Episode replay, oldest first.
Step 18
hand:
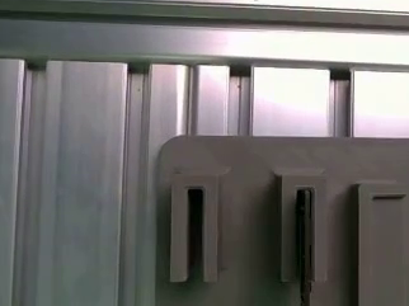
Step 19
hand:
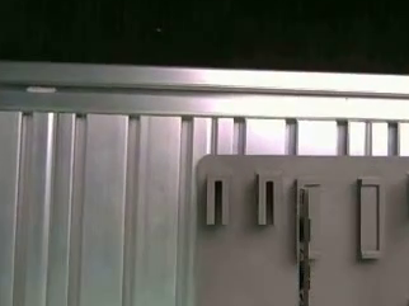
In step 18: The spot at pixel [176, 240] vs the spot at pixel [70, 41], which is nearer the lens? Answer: the spot at pixel [176, 240]
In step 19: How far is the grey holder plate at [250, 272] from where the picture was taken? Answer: 14.7 inches
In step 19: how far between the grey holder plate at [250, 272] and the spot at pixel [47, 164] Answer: 6.7 inches
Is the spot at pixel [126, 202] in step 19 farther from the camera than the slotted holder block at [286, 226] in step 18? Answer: yes
